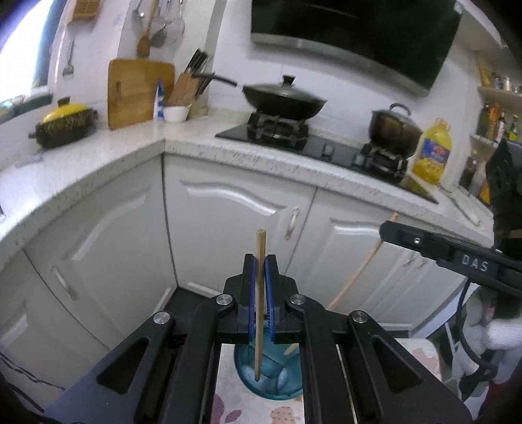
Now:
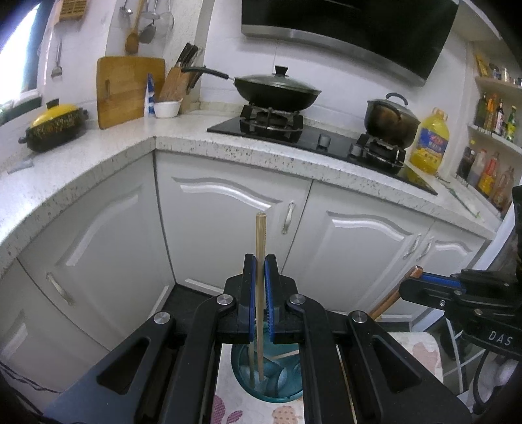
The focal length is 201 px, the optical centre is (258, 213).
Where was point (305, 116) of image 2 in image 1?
[311, 126]
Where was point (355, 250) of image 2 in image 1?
[356, 257]
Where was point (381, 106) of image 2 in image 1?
[385, 116]
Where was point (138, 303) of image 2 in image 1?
[140, 303]
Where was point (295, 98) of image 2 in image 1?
[301, 108]
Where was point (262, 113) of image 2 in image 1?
[269, 121]
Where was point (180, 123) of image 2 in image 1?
[189, 128]
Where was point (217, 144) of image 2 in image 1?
[225, 149]
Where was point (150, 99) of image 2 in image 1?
[160, 103]
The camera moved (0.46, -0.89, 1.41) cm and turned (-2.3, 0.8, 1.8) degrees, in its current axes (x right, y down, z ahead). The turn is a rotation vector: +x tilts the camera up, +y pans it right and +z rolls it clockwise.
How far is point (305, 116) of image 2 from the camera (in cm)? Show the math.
Match in image 1: (311, 126)
Lens distortion: too large to triangulate
Depth by eye ≈ 89.3 cm
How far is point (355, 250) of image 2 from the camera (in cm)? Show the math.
Match in image 1: (356, 257)
Lens distortion: too large to triangulate
Depth by eye ≈ 57.7 cm
